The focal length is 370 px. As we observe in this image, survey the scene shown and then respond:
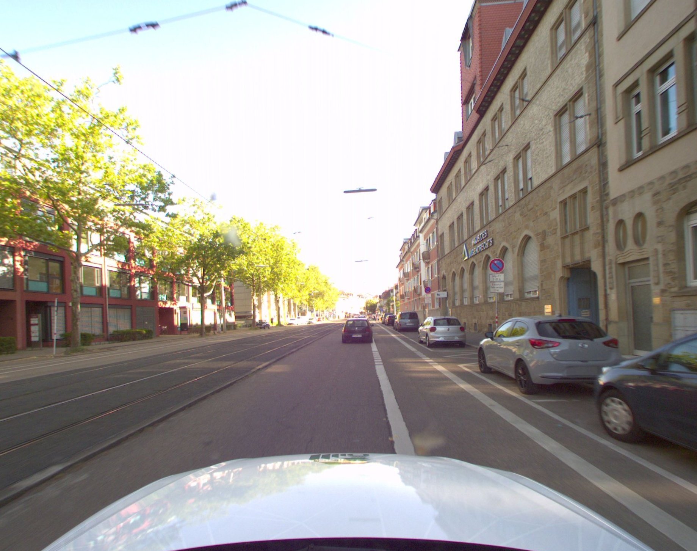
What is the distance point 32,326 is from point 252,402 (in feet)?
76.6

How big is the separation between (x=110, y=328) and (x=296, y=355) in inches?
936

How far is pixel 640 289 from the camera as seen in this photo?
10.7 meters

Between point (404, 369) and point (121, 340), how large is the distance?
2739 cm

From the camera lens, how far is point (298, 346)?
57.3ft

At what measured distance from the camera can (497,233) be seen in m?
20.9

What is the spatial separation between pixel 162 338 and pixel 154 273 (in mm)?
6906

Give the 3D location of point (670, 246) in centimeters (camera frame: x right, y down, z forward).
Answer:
(777, -64, 935)

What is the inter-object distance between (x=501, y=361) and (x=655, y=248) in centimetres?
539

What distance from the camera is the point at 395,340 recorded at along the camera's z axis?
2141cm

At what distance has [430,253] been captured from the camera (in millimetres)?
40651

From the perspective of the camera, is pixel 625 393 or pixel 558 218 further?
pixel 558 218

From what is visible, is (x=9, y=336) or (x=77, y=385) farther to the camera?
(x=9, y=336)

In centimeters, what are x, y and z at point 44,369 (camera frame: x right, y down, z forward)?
(-1166, 354, 1331)

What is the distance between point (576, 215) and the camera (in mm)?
13734

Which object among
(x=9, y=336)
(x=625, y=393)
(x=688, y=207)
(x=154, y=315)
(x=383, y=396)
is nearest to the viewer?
(x=625, y=393)

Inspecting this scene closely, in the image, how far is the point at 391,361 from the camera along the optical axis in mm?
11667

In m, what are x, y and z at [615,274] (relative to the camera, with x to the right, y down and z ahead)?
(7.89, 0.01, 11.31)

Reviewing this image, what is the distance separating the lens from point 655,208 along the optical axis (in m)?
9.88

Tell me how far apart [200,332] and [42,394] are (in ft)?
101

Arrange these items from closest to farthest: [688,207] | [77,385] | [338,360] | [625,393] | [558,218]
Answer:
1. [625,393]
2. [77,385]
3. [688,207]
4. [338,360]
5. [558,218]

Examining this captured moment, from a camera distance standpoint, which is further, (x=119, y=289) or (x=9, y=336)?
(x=119, y=289)

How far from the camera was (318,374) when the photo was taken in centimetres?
945
